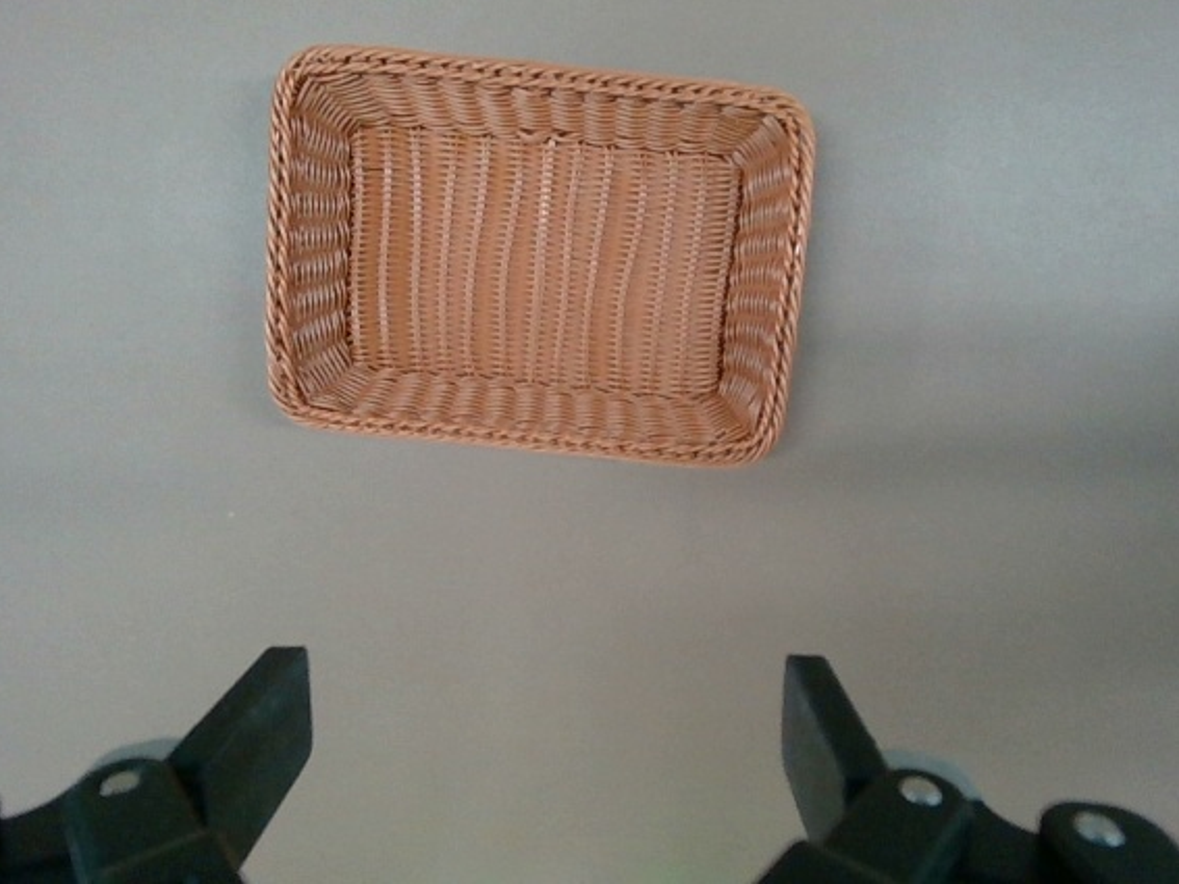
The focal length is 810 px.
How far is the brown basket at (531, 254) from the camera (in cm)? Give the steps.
Real size ≈ 34.2 cm
Edges: (270, 230), (801, 281)
Apparent size = √((801 - 270)² + (281 - 230)²) = 533 px
Distance from the camera = focal length × real size / apparent size = 810 × 34.2 / 533 = 52.0 cm
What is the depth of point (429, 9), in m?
0.548
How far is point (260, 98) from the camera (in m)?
0.557
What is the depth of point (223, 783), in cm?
11.9
